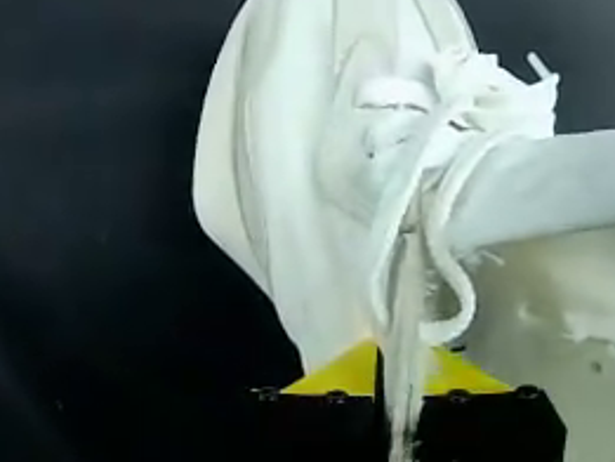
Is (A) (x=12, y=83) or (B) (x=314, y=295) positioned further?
(A) (x=12, y=83)

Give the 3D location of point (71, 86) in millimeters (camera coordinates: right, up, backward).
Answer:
(-115, 63, -212)

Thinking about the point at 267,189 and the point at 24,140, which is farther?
the point at 24,140

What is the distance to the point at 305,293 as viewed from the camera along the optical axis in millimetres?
135

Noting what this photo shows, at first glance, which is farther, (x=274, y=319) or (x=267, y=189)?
(x=274, y=319)

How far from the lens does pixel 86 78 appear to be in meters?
0.214

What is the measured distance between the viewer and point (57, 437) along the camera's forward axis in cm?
17.8

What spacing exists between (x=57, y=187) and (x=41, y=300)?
0.049 meters

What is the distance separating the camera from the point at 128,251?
20.3cm

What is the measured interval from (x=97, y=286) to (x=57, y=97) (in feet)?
0.293

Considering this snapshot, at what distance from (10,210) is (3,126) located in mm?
41

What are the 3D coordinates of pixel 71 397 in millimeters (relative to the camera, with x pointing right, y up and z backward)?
(-100, -71, -184)

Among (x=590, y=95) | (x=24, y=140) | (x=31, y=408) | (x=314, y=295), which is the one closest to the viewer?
(x=314, y=295)

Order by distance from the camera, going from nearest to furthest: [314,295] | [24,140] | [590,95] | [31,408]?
[314,295] < [31,408] < [24,140] < [590,95]

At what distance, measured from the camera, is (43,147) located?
204 mm

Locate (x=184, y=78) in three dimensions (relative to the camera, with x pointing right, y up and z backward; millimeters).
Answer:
(-60, 70, -225)

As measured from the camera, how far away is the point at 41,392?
18.1 centimetres

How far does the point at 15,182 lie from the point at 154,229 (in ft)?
0.232

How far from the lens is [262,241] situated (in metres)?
0.147

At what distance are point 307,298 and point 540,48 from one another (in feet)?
0.799

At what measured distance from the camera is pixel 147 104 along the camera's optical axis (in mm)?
218

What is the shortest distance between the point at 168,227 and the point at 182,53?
3.37 inches

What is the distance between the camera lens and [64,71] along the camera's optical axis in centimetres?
21.3
